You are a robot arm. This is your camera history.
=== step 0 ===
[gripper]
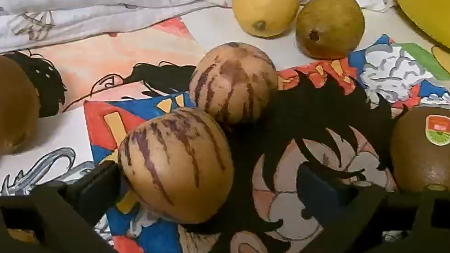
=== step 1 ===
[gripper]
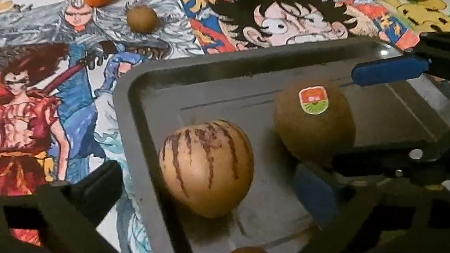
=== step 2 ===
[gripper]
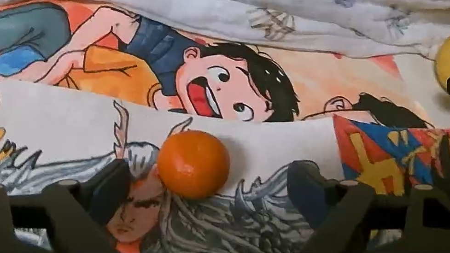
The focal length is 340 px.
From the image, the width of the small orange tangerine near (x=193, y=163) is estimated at 33mm.
